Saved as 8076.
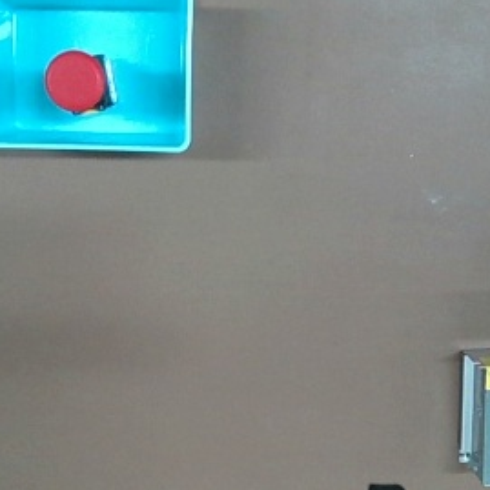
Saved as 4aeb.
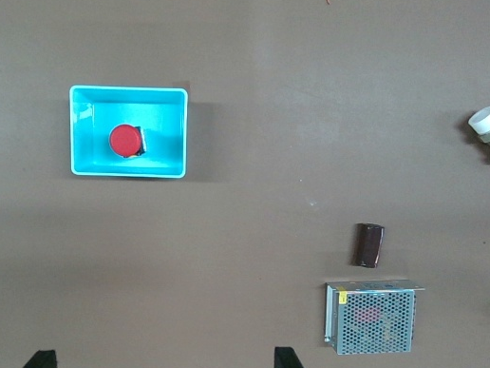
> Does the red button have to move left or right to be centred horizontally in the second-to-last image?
Right.
